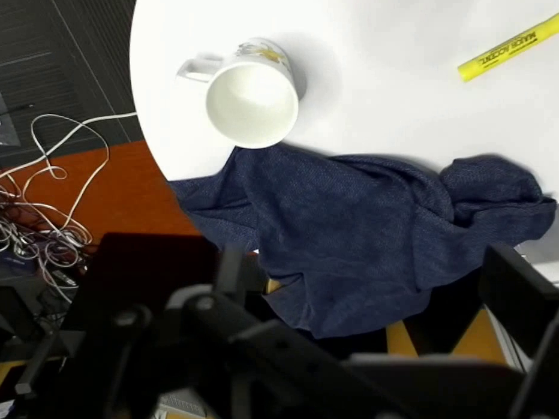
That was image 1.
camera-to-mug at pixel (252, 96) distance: 20.3 inches
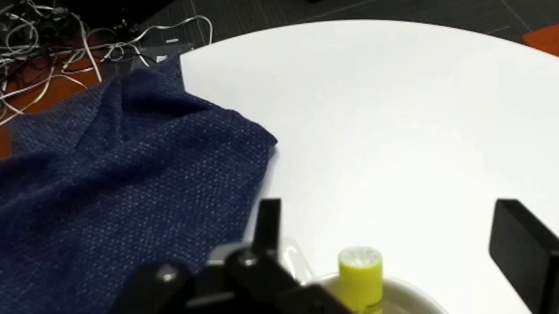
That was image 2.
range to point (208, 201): 11.9 inches
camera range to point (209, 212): 11.7 inches
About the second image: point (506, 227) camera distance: 5.9 inches
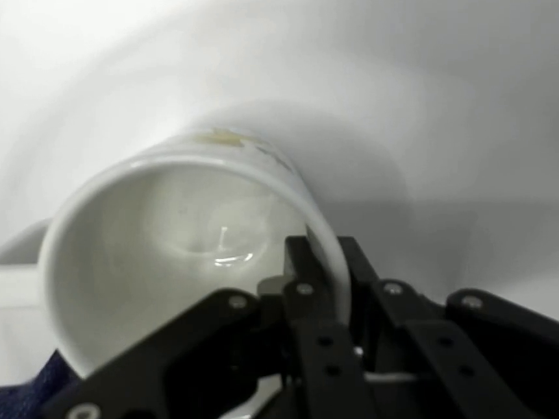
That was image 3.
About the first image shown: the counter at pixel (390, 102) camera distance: 20.6 inches
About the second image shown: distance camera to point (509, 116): 13.9 inches
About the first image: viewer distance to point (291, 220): 23.6 inches
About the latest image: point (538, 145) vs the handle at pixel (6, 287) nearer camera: the handle at pixel (6, 287)
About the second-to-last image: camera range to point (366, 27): 16.7 inches
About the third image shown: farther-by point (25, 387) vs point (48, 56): 1.7 inches
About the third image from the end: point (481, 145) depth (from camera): 22.1 inches
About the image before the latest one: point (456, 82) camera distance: 14.8 inches
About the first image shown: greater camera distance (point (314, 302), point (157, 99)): point (314, 302)
